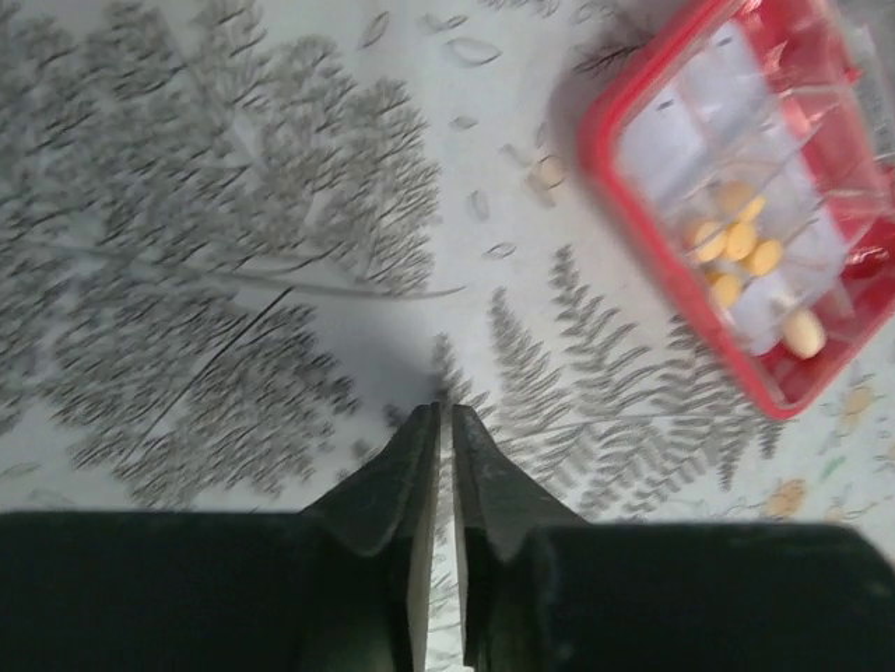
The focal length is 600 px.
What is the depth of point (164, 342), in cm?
12.3
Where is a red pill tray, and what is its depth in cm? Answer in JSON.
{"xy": [729, 105], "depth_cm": 14.6}
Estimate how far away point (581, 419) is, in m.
0.170
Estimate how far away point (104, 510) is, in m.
0.133
